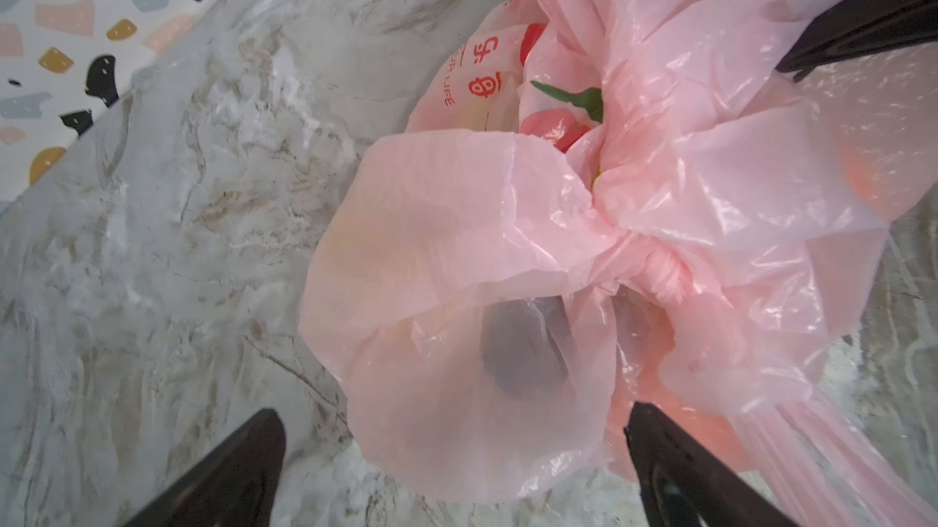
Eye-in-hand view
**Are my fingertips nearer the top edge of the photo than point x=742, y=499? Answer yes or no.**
yes

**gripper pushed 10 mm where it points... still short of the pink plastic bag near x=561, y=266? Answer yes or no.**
yes

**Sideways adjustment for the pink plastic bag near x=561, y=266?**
32 mm right

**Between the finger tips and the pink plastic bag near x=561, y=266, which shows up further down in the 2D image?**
the finger tips

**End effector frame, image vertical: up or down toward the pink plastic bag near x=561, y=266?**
up

